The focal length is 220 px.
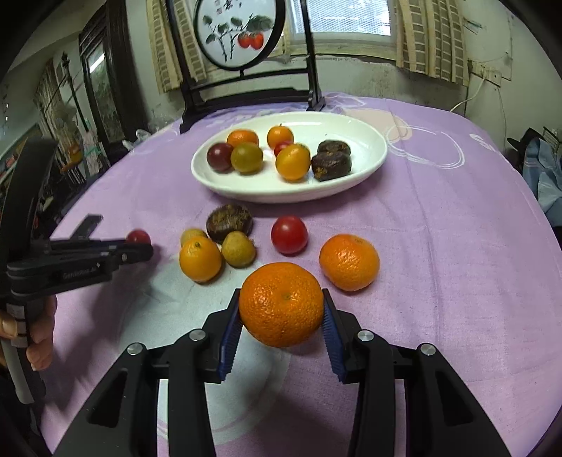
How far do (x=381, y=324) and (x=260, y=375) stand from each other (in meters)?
0.086

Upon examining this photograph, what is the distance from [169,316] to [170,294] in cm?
2.2

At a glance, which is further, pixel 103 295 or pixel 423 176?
pixel 423 176

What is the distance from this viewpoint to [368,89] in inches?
30.93

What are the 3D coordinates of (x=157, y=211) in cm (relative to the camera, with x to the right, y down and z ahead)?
(-16.2, -3.7, 24.5)

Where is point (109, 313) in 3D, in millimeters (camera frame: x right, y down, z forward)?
(-172, 72, 154)

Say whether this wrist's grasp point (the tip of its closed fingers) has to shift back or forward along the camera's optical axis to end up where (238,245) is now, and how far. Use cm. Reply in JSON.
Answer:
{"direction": "forward", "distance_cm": 3.4}

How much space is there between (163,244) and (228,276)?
0.302ft

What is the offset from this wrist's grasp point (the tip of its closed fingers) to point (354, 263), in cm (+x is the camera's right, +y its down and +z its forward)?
(4.4, -2.2, 0.1)

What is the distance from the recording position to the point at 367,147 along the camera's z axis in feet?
0.843

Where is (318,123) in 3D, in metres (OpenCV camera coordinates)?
(0.061, -0.196, 0.324)

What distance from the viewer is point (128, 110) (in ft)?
3.376

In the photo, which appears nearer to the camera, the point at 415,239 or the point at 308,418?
the point at 308,418

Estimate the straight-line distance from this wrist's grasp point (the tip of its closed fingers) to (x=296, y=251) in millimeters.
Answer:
50

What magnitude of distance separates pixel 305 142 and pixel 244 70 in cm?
28.8

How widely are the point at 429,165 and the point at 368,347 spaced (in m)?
0.272

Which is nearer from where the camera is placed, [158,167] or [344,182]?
[344,182]

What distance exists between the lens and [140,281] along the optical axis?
0.177m

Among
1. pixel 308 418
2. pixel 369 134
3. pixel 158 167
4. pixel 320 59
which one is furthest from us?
pixel 320 59

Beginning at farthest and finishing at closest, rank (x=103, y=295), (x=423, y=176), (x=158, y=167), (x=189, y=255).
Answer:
(x=158, y=167)
(x=423, y=176)
(x=103, y=295)
(x=189, y=255)

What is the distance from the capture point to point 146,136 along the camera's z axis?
0.956 m

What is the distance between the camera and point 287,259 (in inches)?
6.87

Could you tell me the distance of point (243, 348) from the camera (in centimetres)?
13.0

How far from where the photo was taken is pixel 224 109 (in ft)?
1.685

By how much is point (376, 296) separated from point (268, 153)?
0.237m

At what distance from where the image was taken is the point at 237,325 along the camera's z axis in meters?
0.097

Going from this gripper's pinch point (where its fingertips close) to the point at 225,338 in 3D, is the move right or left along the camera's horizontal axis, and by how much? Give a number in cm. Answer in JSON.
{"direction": "left", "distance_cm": 2.4}
